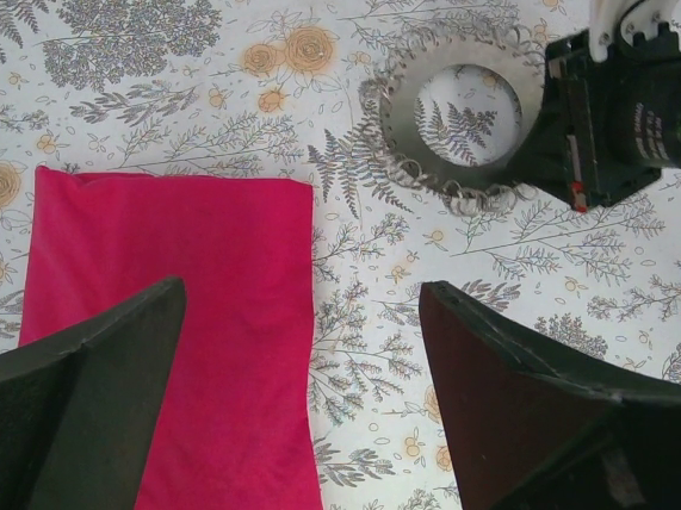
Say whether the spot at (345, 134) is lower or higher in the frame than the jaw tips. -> higher
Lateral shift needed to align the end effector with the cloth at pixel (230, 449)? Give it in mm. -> left 52
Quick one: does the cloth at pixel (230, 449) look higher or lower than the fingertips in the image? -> lower
